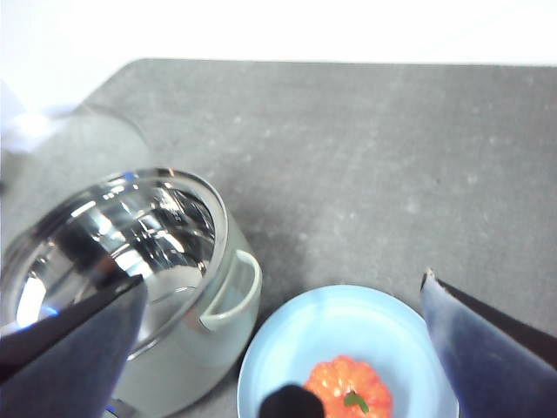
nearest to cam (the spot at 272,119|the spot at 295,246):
spot at 295,246
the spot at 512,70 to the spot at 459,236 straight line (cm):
35
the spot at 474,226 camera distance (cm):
46
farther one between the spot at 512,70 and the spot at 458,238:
spot at 512,70
